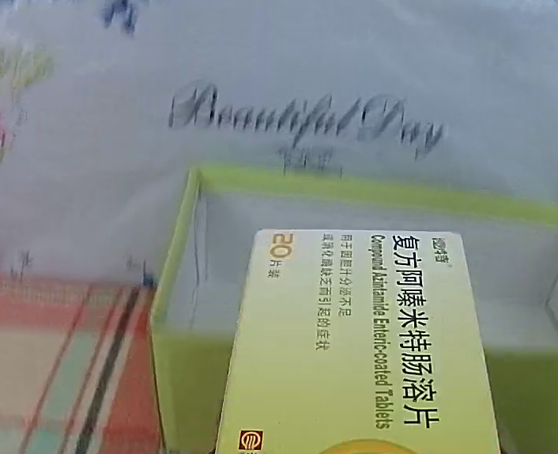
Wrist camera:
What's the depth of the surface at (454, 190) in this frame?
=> Approximately 384mm
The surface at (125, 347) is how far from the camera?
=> Approximately 355mm
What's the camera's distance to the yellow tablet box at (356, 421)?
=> Approximately 115mm
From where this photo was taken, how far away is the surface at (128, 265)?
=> Approximately 417mm
